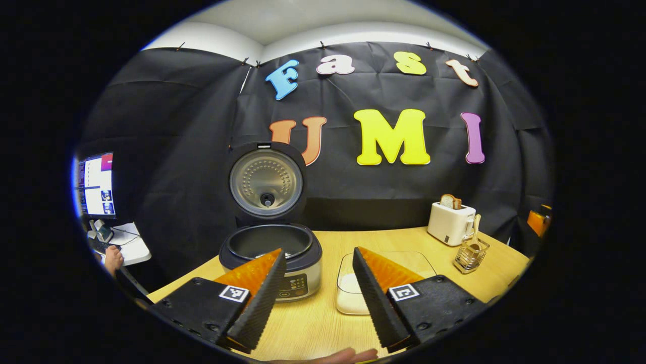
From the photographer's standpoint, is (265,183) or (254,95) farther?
(254,95)

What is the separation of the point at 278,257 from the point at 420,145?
2.230 ft

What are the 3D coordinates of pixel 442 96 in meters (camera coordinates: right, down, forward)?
(0.579, -0.471, 0.487)

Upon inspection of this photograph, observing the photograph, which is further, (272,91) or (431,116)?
(272,91)

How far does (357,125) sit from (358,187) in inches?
12.26

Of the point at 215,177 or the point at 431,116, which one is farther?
the point at 215,177

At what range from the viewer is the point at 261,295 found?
6.5cm

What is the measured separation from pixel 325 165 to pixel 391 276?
2.114 feet

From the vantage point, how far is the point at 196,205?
0.66 m

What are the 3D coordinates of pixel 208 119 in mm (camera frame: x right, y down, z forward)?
(-662, -426, 685)

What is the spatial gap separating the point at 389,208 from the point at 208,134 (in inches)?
41.12

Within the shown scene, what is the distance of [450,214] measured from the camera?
0.41 meters

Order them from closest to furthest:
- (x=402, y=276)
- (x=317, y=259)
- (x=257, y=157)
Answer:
(x=402, y=276), (x=317, y=259), (x=257, y=157)

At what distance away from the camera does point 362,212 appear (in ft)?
2.24

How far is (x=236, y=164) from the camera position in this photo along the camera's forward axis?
351 millimetres

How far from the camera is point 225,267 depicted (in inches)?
8.01

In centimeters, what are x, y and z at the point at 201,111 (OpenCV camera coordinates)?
(-69.8, -47.1, 64.1)

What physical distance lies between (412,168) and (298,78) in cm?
82.5

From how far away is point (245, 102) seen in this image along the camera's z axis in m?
0.81

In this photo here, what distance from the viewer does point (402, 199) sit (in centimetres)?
62.5

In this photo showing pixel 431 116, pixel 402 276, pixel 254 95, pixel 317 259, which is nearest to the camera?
pixel 402 276

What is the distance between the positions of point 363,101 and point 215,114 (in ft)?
2.75

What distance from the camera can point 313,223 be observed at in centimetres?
74.1
